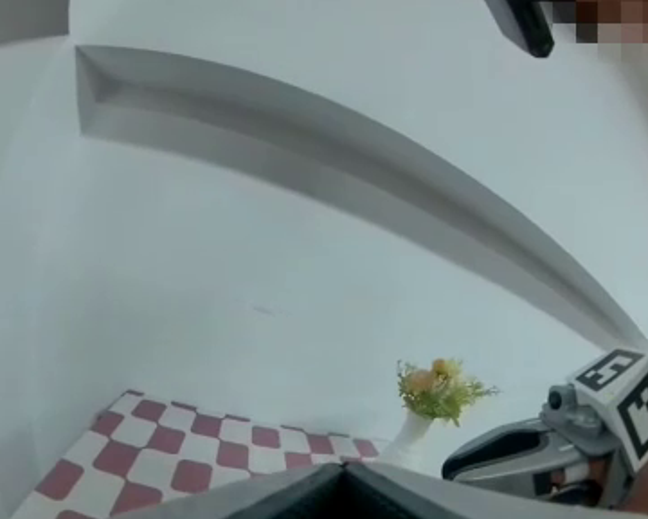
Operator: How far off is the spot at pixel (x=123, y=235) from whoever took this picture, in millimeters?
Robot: 582 mm
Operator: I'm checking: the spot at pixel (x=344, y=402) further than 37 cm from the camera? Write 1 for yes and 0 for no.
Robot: 1
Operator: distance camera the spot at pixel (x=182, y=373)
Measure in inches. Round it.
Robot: 23 in
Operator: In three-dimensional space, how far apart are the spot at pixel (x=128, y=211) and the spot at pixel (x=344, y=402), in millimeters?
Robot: 727 mm
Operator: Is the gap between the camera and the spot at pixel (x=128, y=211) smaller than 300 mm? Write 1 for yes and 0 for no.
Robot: 0
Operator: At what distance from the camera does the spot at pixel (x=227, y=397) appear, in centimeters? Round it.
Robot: 60 cm
